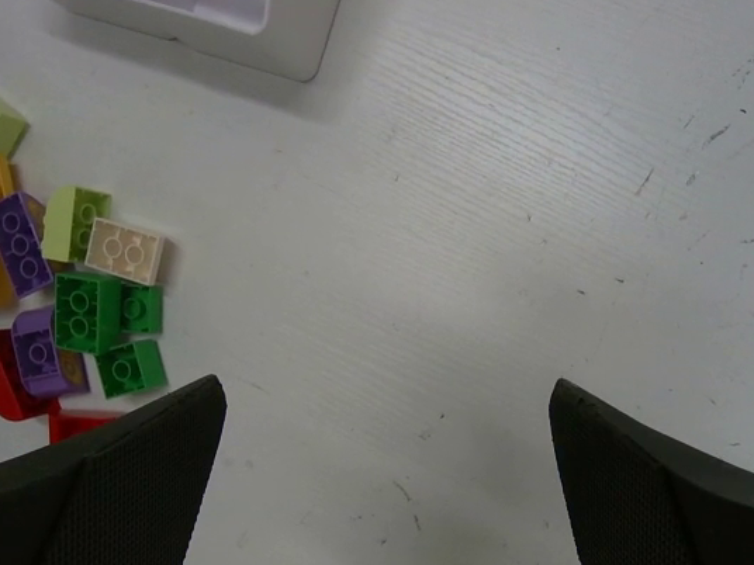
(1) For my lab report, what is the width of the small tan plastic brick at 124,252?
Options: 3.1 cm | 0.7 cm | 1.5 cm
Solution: 3.1 cm
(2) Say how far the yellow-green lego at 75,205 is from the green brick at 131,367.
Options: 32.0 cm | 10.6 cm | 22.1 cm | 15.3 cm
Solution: 10.6 cm
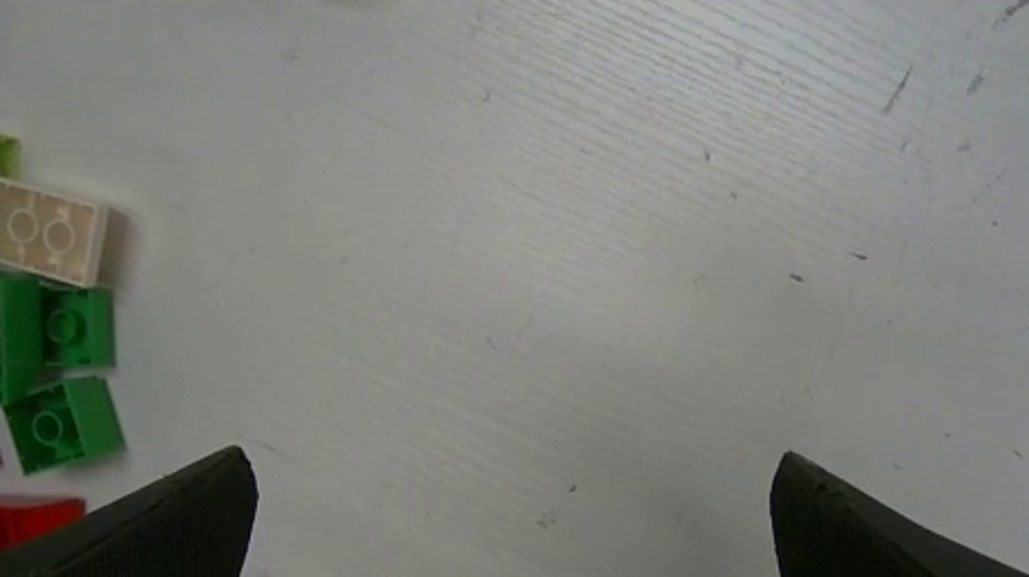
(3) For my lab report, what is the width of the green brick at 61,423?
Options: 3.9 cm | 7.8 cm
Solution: 3.9 cm
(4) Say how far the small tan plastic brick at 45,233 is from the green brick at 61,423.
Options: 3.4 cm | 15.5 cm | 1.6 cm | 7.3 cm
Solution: 7.3 cm
